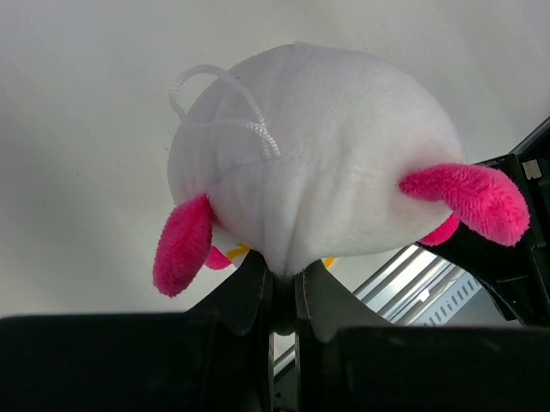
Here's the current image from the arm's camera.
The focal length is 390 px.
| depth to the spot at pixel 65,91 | 0.364 m |
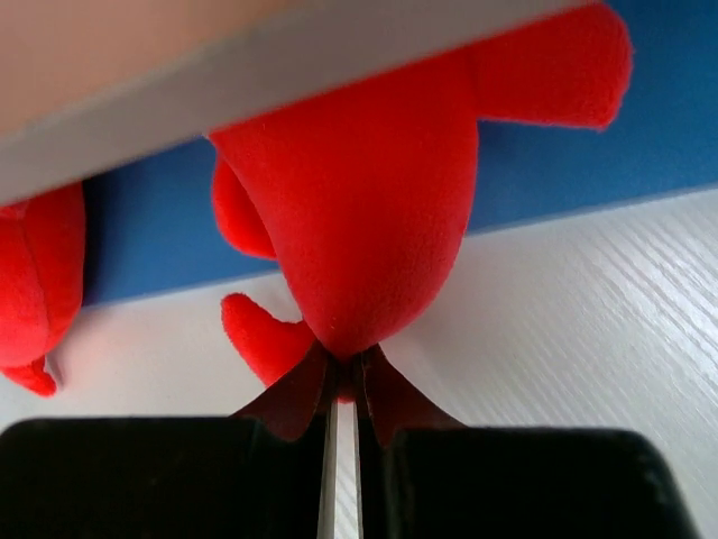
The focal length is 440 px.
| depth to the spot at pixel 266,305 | 0.199 m |
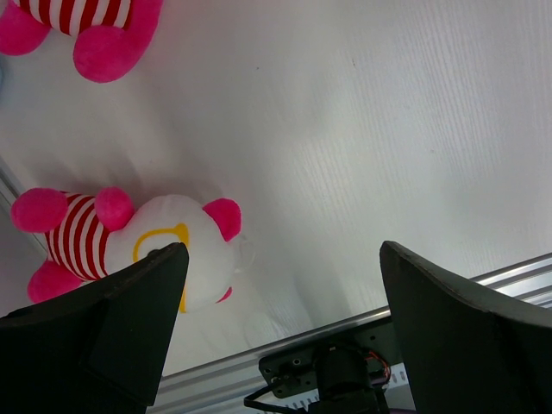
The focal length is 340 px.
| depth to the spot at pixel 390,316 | 0.410 m |
